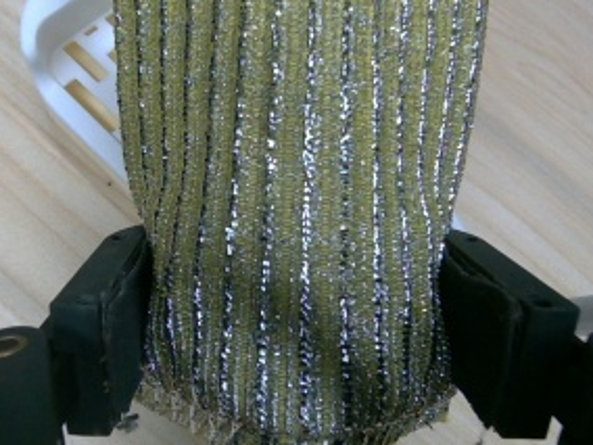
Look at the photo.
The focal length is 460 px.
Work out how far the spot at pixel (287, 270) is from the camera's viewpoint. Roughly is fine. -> approximately 0.07 m
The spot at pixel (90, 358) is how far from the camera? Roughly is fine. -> approximately 0.06 m
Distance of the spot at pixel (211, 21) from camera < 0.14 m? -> yep
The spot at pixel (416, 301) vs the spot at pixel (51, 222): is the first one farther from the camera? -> nope
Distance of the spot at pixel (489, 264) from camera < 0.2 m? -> yep
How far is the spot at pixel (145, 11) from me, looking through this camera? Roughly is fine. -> approximately 0.08 m
